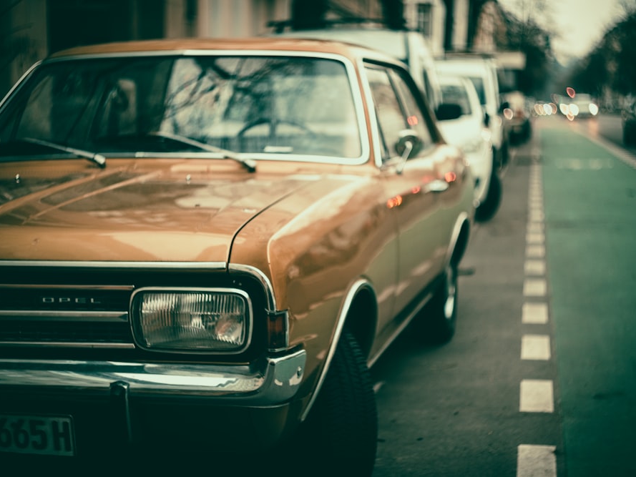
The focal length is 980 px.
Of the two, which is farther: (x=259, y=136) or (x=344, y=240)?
(x=259, y=136)

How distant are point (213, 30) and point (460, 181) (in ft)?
41.3

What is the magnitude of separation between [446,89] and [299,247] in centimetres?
1212

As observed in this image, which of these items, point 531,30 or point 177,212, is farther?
point 531,30

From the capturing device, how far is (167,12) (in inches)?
600

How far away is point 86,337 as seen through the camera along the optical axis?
310cm

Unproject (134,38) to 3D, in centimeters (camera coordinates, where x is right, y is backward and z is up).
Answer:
(-270, -1435, 293)

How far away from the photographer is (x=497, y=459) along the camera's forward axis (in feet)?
13.7

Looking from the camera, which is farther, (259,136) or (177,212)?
(259,136)

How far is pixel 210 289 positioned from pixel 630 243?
858 centimetres

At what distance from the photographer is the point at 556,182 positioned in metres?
19.3

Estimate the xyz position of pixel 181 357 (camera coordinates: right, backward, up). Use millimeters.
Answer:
(-425, -3039, -371)

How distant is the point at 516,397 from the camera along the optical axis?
5.12 m

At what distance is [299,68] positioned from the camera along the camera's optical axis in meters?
4.56

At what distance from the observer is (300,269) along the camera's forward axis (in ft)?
10.4

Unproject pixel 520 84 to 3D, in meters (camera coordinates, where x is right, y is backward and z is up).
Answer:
(9.29, -44.67, 7.06)

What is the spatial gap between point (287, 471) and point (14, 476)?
1006 mm

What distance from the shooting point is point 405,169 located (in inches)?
189

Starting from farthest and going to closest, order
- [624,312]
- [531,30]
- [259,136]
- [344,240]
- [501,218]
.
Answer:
[531,30]
[501,218]
[624,312]
[259,136]
[344,240]

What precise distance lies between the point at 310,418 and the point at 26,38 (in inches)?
302

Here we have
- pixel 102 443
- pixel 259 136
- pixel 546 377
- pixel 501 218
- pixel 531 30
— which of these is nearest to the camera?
pixel 102 443

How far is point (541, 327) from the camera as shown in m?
6.77

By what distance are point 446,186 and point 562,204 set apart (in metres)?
9.76
